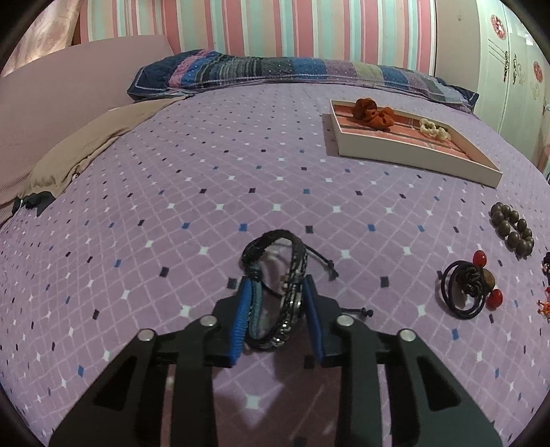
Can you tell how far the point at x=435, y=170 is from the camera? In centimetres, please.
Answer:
The camera is 24.4 centimetres from the point at x=435, y=170.
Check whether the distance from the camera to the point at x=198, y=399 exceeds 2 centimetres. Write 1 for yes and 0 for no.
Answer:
1
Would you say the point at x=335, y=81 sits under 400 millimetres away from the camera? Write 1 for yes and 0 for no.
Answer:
0
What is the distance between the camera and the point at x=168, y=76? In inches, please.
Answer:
Around 34.9 inches.
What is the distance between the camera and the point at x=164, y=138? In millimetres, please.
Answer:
It's about 376 millimetres away.
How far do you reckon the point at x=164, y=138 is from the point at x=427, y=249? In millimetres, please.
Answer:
Straight line: 475 millimetres.
